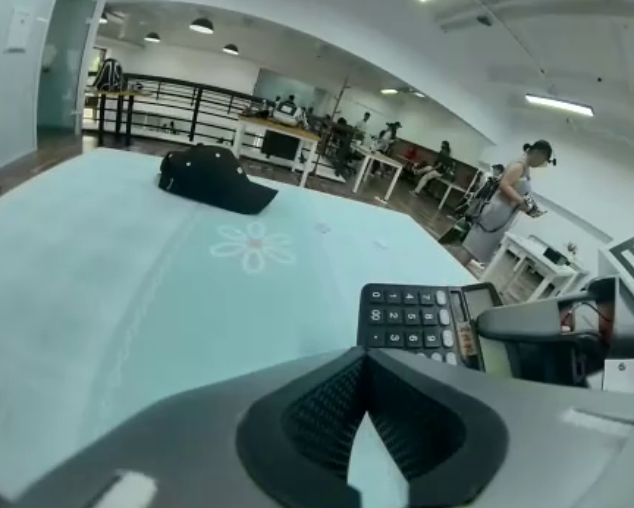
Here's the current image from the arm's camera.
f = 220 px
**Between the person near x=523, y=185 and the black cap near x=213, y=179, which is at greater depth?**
the person

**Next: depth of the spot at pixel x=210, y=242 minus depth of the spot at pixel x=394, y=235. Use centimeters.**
-25 centimeters

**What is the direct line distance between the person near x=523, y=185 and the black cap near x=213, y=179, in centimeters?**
219 centimeters

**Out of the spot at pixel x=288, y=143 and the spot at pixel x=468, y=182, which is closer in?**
the spot at pixel x=288, y=143

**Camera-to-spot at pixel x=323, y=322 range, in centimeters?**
30 centimeters

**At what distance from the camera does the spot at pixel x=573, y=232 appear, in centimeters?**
238 centimeters

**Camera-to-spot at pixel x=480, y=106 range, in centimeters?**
320 centimeters

